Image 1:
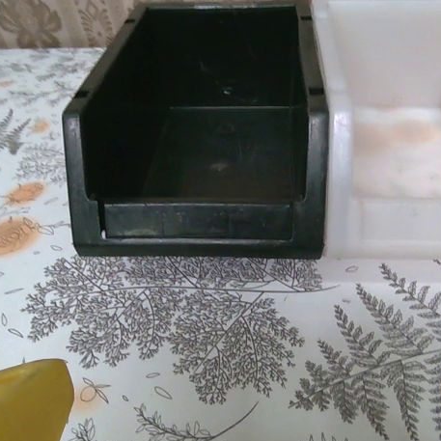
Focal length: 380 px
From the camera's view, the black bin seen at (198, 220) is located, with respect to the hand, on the left.
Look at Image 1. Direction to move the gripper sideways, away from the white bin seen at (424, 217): left.
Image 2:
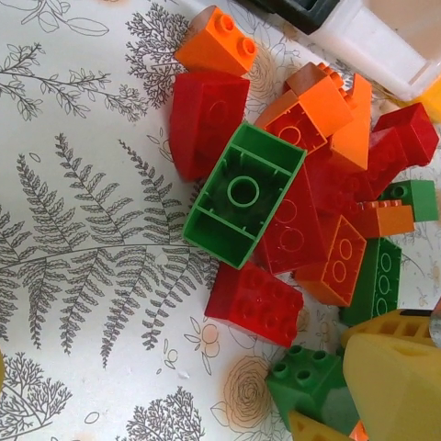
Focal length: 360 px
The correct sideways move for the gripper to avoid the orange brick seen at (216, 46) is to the left.
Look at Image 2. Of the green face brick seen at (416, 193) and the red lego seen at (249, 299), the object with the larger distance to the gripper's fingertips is the green face brick.
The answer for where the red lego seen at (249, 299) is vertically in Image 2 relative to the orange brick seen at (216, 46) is down.
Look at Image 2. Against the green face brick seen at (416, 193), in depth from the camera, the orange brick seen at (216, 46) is closer.
